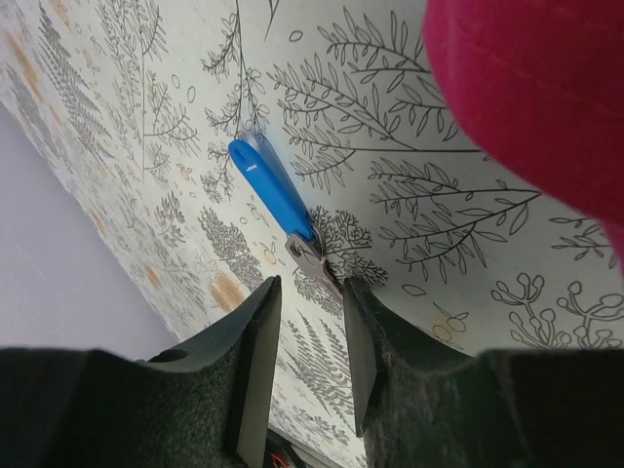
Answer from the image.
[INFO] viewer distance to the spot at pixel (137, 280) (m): 0.63
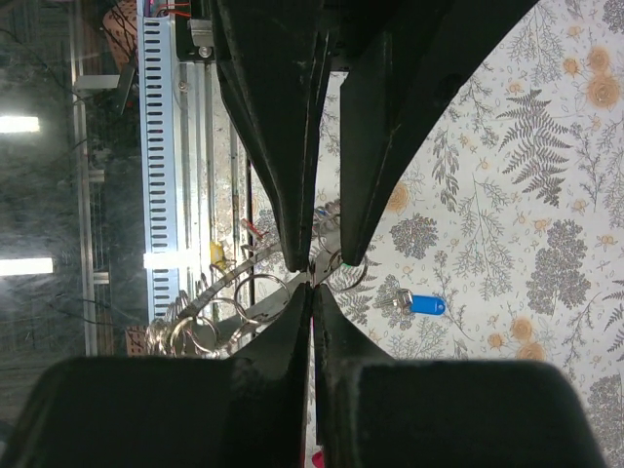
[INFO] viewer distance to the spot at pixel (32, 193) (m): 0.47
